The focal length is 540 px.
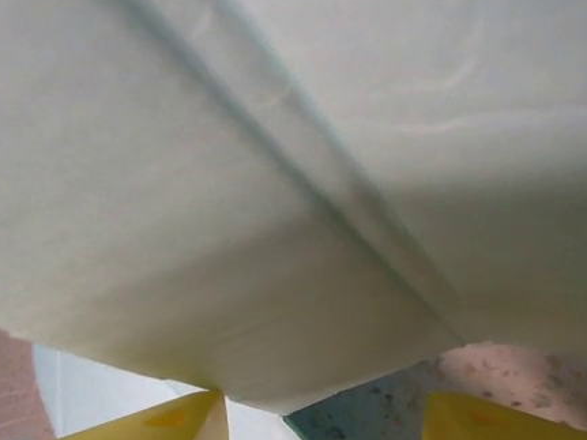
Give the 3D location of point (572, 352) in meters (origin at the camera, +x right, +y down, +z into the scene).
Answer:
(0.049, 0.023, 0.091)

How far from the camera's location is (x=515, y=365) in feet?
0.34

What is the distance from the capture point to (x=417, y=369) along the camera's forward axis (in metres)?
0.12

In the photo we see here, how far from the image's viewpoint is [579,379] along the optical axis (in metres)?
0.09

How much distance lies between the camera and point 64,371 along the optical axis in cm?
30.3

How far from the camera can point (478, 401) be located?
0.08m

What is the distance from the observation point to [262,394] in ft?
0.35

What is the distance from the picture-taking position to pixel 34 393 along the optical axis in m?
0.36

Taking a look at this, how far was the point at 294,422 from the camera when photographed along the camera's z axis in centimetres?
15.3

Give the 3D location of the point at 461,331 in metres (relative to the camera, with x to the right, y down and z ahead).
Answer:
(0.032, 0.021, 0.101)

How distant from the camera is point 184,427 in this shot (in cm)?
7.6

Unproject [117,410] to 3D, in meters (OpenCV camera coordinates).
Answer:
(-0.079, 0.086, 0.242)
